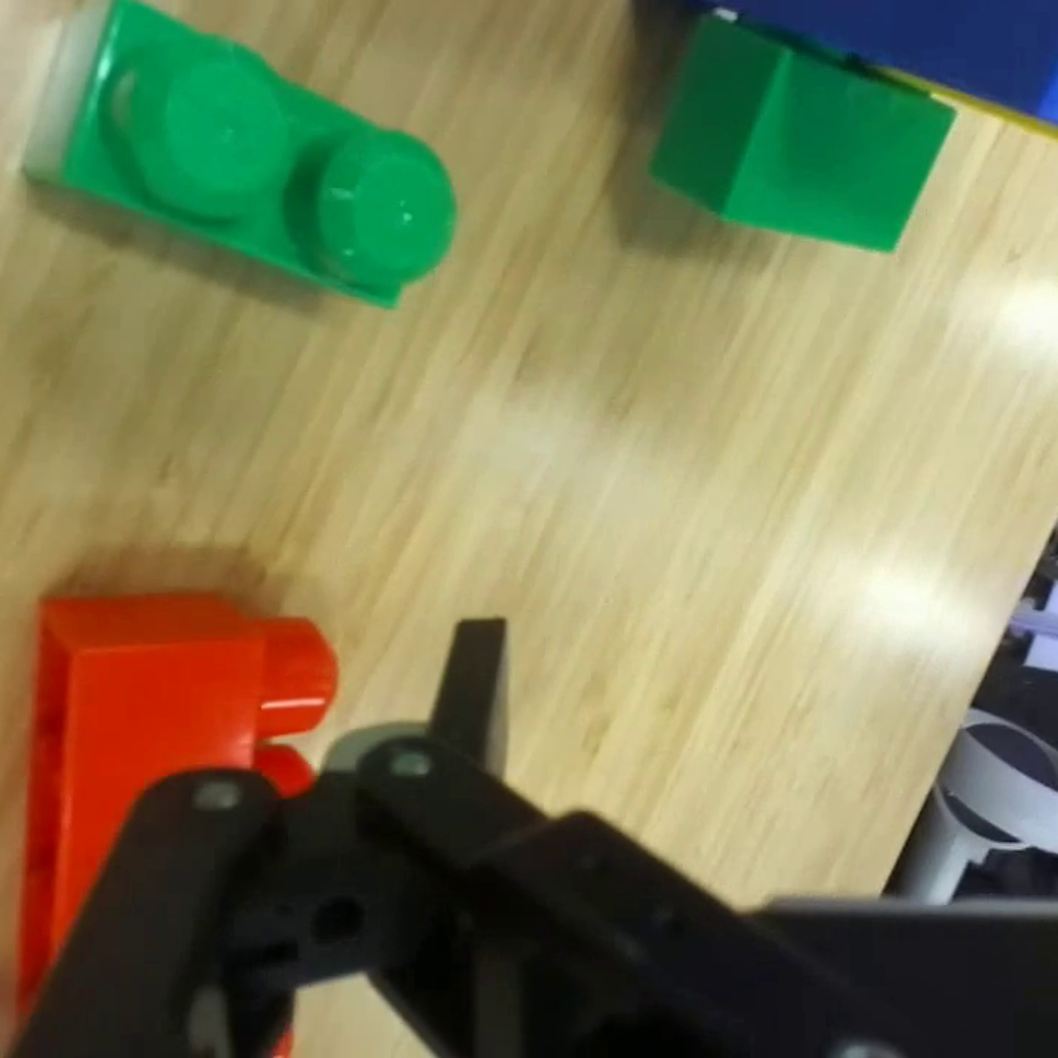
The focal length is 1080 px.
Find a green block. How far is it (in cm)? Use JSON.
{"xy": [800, 141], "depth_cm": 24.2}
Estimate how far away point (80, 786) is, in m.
0.20
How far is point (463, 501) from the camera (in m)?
0.27
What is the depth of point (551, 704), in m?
0.31
